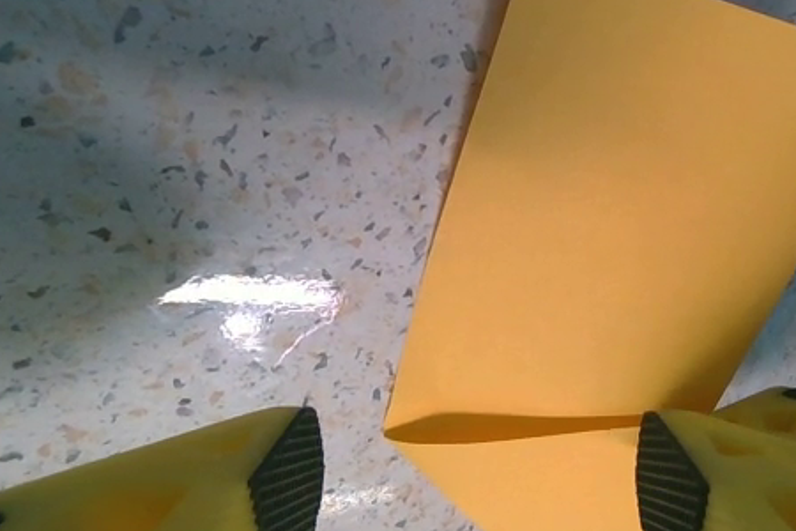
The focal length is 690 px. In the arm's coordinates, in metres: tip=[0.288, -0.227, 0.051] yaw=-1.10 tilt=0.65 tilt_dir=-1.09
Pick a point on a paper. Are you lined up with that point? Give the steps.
Paper: pixel (667, 137)
Spot straight below the gripper: (339, 296)
Offset right in the image ~ 0.069 m
Offset up in the image ~ 0.018 m
Image right, in the arm's axes = (cos(yaw), sin(yaw)) = (cos(-1.10), sin(-1.10)) = (0.454, -0.891)
Image up, in the arm's axes = (-sin(yaw), cos(yaw)) = (0.891, 0.454)
Move = offset right * image right + offset up * image up = 0.069 * (0.454, -0.891) + 0.018 * (0.891, 0.454) = (0.047, -0.053) m
Goal = tip + move = (0.288, -0.227) + (0.047, -0.053) = (0.335, -0.280) m
Distance to move = sqrt(0.047**2 + (-0.053)**2) = 0.071 m
Lined up (within 0.02 m)? 0.071 >= 0.02, so no
